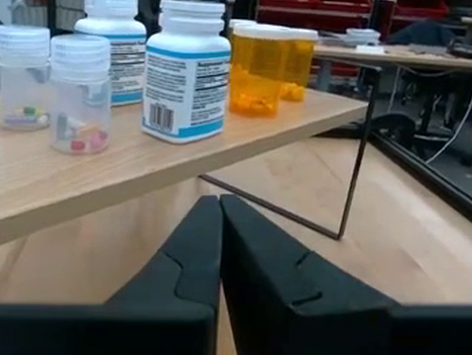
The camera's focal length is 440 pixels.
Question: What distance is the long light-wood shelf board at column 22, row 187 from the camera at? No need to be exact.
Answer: About 20 cm from the camera.

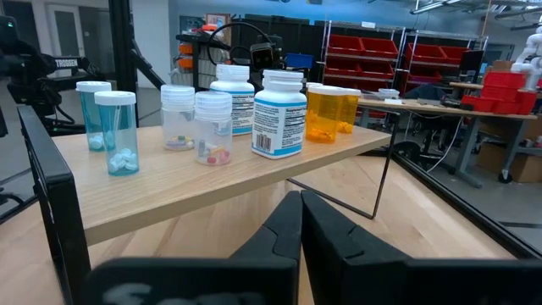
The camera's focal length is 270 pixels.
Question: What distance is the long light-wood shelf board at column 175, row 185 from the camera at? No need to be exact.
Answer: About 19 cm from the camera.

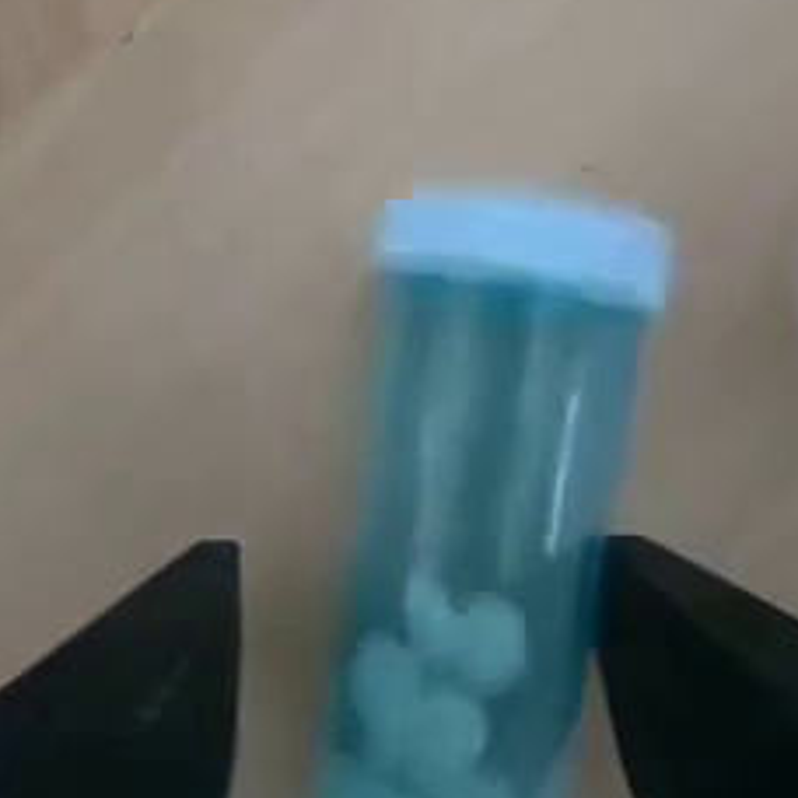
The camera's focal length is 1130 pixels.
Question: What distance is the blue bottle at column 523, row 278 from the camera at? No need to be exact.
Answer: About 10 cm from the camera.

